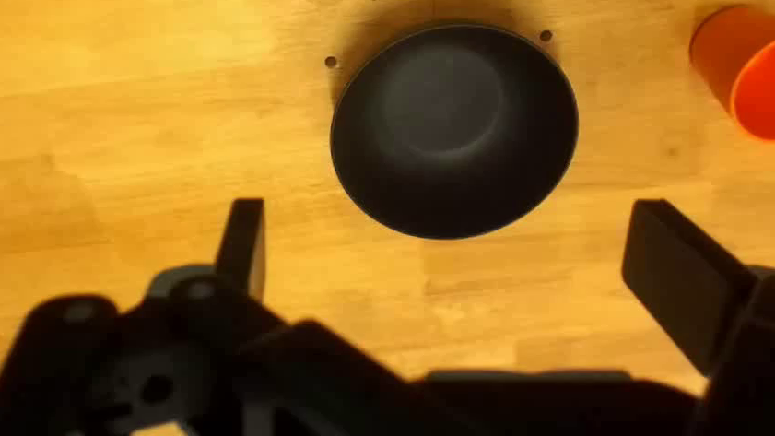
Q1. How wide is the bowl, so I know how far to open the claw, in inches? Just the number.
A1. 6.8

Q2. What's the length of the vector from the bowl located at (454, 131) to the cup located at (773, 75), in inches? Just the number.
A2. 9.0

Q3. What's the camera's distance to the cup, in inches? Just the number.
A3. 19.1

Q4. distance from camera to the bowl, in inches? Just the number.
A4. 21.3

